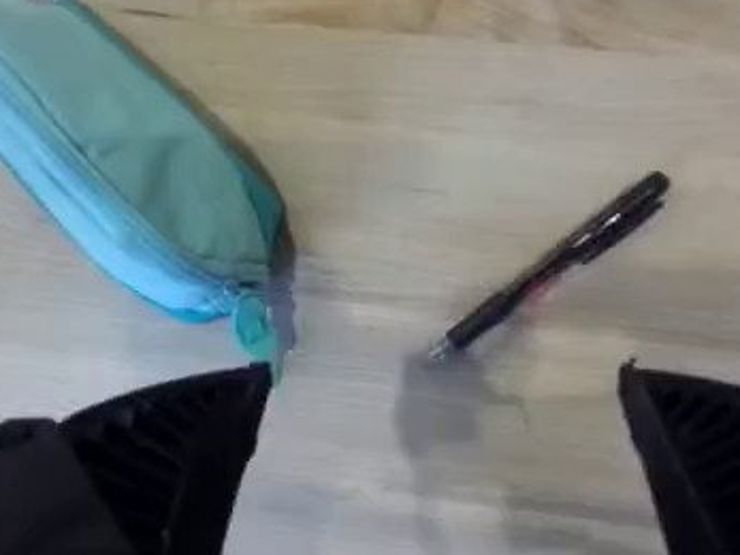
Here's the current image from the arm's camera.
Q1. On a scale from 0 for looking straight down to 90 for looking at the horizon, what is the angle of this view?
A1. approximately 13°

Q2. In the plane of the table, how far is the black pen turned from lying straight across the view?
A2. approximately 38°

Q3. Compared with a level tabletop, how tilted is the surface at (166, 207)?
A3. approximately 60°

